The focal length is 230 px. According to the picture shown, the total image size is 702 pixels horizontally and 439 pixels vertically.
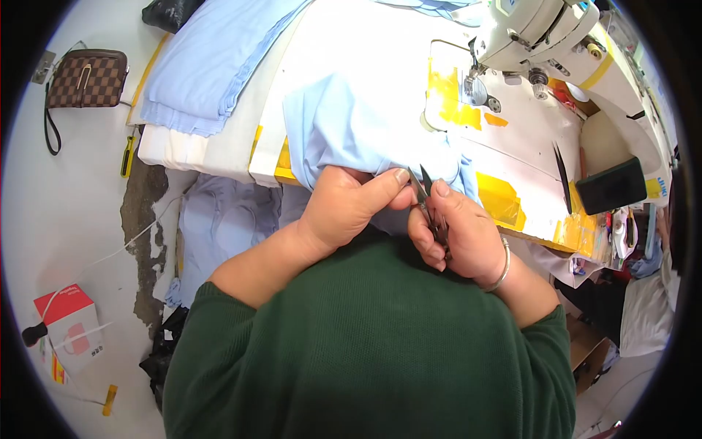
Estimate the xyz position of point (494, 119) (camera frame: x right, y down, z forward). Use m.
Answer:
(0.221, -0.146, 0.252)

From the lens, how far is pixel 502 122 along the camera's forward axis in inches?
9.91

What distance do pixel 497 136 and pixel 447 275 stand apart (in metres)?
0.215

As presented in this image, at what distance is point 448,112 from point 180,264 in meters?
0.852

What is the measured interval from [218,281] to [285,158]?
0.599 feet

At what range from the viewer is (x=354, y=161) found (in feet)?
0.611

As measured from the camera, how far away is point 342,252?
24.7cm

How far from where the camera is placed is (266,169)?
27.5 centimetres

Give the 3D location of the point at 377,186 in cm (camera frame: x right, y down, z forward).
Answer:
(2.7, -2.6, 18.4)

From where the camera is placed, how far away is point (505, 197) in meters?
0.253

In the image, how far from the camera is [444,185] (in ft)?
0.563

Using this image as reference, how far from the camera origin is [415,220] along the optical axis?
203 mm

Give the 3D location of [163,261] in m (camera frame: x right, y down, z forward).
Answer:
(-0.612, 0.146, 0.560)

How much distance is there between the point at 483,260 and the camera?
167mm

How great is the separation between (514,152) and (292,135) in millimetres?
320

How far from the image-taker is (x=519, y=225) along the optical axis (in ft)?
0.836
